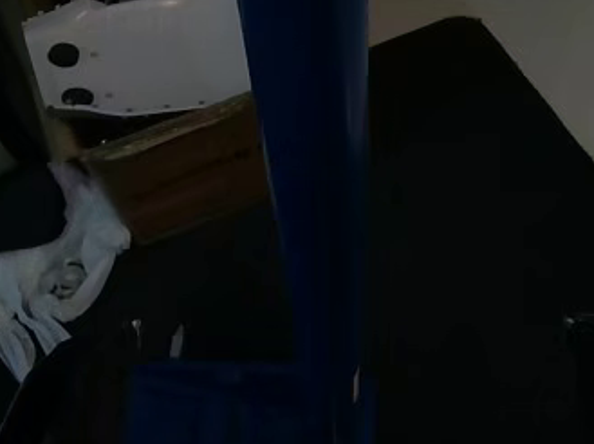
[request] I want to know how far the point at 148,139 is from the camera. Measure in cm. Just the number.
[reply] 61.8
[request] Depth-wise, which is further back, the point at 329,107 or the point at 38,309?
[reply] point at 38,309
[request] Give me the range from the camera to the point at 55,305. Measure in cm. Just the number.
[reply] 70.6
[request] Camera-to-point at 9,235 range (cm)? Just the number.
[reply] 74.1
[request] How far into the scene is the point at 208,417, counting from the camera (cm)? Just the number.
[reply] 65.3
[request] Checking: how far is the point at 116,304 from my camera right now (cm)? Just the number.
[reply] 71.8
